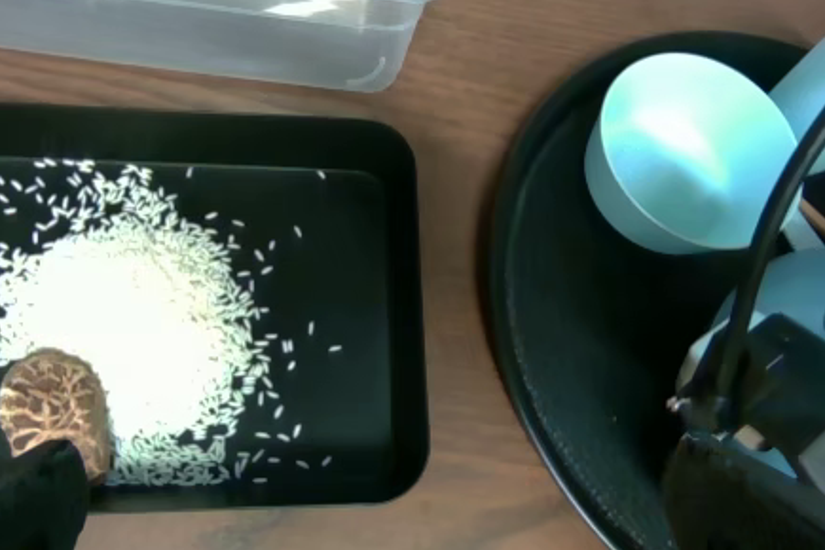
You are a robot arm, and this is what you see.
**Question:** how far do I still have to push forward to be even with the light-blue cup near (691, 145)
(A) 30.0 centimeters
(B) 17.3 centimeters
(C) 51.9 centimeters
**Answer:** (A)

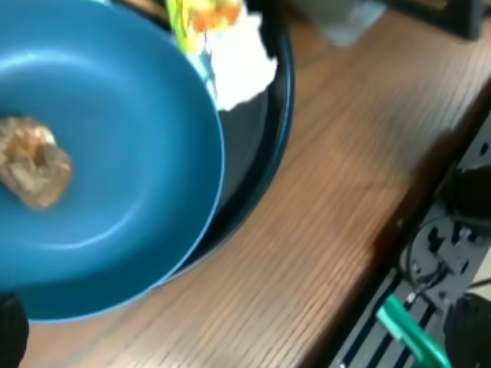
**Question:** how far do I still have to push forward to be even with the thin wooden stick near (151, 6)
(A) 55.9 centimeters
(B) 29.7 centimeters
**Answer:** (B)

